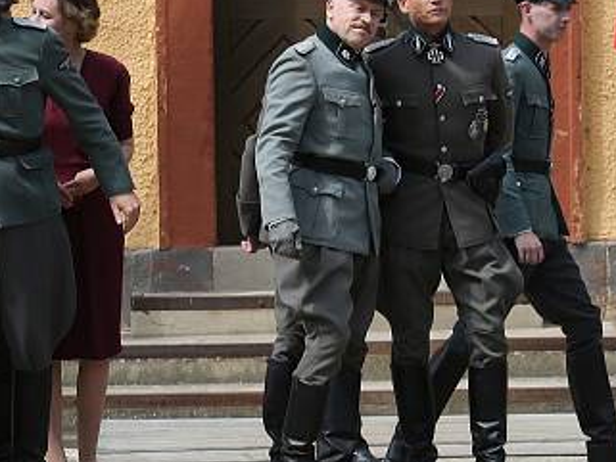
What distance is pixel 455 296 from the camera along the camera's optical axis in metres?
15.4

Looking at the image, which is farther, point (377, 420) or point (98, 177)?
point (377, 420)

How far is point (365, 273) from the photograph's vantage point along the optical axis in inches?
599

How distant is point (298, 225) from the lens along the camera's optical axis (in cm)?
1479

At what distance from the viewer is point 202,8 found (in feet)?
67.3

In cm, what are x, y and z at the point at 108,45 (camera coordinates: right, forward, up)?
(-91, 2048, 85)

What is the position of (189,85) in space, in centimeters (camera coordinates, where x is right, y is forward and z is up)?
(-54, 2053, 67)

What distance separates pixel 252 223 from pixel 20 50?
1.44 m

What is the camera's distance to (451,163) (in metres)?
15.2

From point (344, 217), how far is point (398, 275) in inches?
17.7

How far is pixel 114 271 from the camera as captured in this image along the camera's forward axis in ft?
51.6

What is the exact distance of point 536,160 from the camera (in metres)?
16.2

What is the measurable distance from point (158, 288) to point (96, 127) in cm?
558

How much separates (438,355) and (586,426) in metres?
0.60

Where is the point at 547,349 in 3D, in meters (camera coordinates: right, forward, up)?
(1.04, 19.49, -0.52)

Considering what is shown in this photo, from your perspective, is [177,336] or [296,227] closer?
[296,227]

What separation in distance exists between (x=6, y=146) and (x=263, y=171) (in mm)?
846

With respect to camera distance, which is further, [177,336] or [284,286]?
[177,336]

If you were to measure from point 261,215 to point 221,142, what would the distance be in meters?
5.85

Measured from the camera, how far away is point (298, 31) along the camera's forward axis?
21.1m

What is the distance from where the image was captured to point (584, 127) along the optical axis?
20564mm
